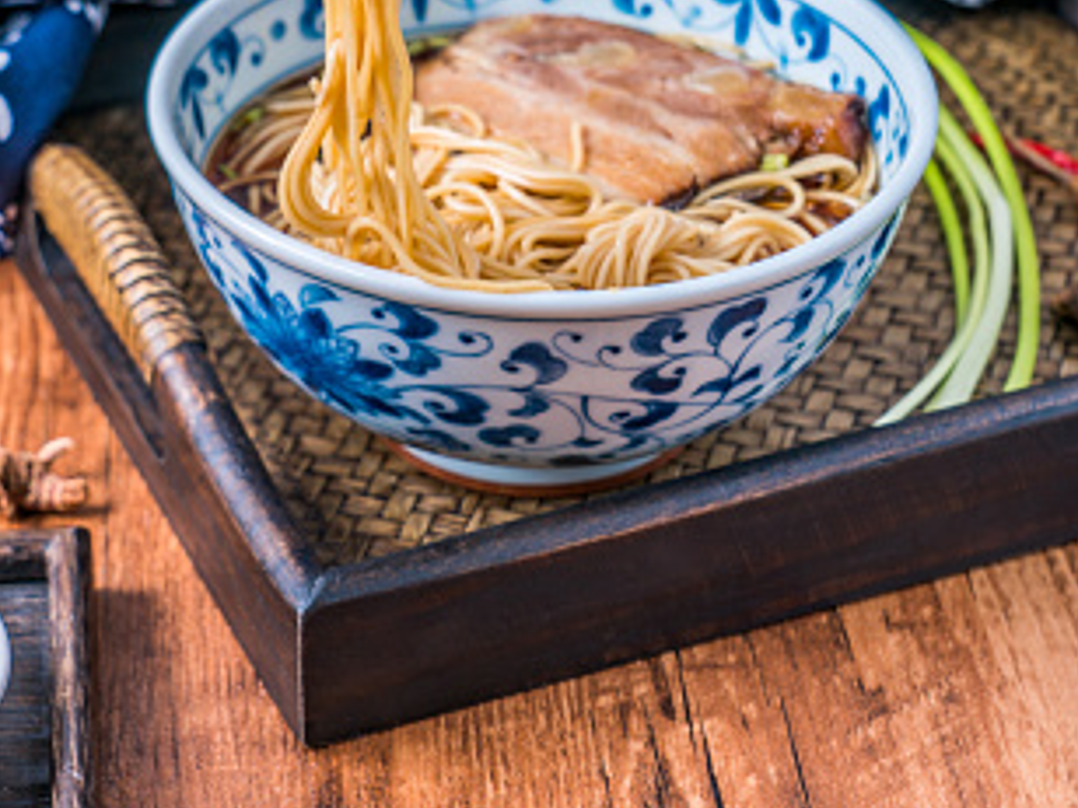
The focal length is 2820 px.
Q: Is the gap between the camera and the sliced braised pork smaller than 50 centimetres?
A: no
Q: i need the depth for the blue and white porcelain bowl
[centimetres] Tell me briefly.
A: 58.3 centimetres from the camera.
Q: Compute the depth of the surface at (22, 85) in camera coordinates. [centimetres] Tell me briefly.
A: Looks like 73.9 centimetres.
